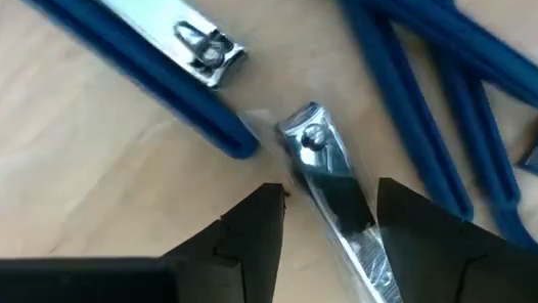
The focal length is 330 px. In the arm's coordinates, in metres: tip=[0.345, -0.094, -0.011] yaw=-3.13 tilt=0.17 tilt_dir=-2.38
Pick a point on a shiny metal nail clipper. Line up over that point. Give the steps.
Shiny metal nail clipper: at (326, 174)
Going straight down, the gripper lands at: (326, 189)
Gap right in the picture ≈ -0.002 m
Gap up in the picture ≈ 0.009 m
Picture right, in the arm's axes = (cos(yaw), sin(yaw)) = (cos(-3.13), sin(-3.13)) = (-1.000, -0.012)
Picture up, in the arm's axes = (-sin(yaw), cos(yaw)) = (0.012, -1.000)
Move = gap right × picture right + gap up × picture up = -0.002 × (-1.000, -0.012) + 0.009 × (0.012, -1.000) = (0.002, -0.009) m
New position = tip + move = (0.345, -0.094) + (0.002, -0.009) = (0.347, -0.103) m
Distance to move = √(0.002² + (-0.009)²) = 0.009 m
Lined up to begin with (within 0.02 m)? 0.009 < 0.02, so yes
